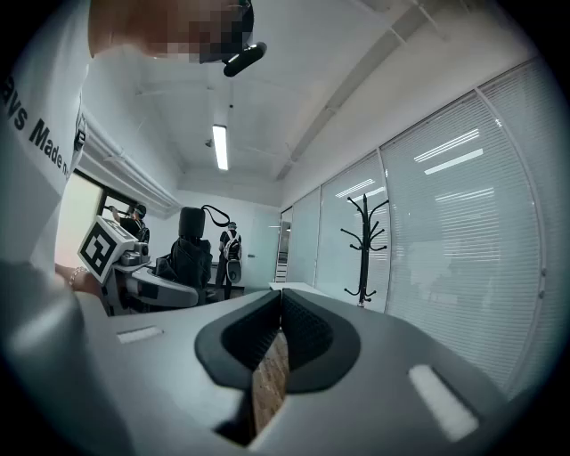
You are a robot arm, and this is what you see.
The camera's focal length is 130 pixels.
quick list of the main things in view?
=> gripper jaws, coat stand, chair, people, glass partition, ceiling light, black-and-white marker
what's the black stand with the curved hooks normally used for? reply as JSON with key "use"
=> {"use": "hanging coats, hats and bags"}
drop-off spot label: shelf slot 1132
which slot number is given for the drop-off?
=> 1132
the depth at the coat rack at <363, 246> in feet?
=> 3.3ft
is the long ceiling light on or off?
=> on
